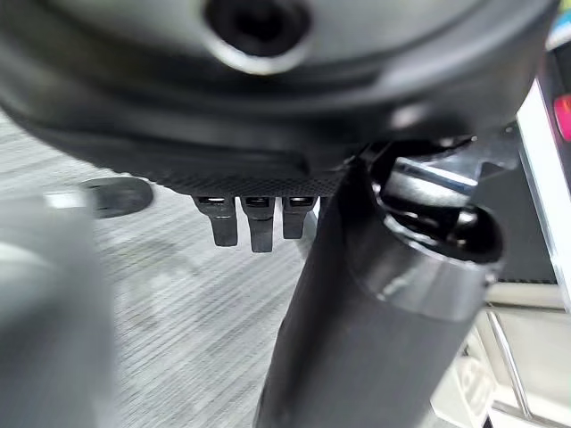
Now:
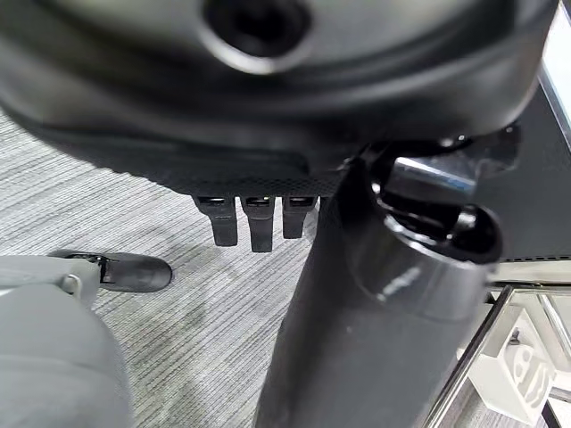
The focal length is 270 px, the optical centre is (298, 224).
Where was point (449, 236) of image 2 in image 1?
on the gripper
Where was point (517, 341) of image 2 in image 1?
[466, 354]
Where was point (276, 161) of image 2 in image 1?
on the gripper
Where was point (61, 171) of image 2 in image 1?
hidden
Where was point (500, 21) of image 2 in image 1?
on the gripper
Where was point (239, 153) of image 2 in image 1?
on the gripper
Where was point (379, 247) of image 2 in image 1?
on the gripper
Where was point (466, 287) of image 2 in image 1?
on the gripper
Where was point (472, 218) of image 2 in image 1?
on the gripper
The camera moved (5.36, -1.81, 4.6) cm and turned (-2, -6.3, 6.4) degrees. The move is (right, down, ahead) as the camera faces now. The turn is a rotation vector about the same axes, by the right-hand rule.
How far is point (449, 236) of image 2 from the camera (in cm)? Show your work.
Match in image 1: it moves with the camera, so can't triangulate
Estimated depth ≈ 7.3 cm
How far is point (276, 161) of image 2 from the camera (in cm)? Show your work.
Match in image 1: it moves with the camera, so can't triangulate
Estimated depth ≈ 6.8 cm
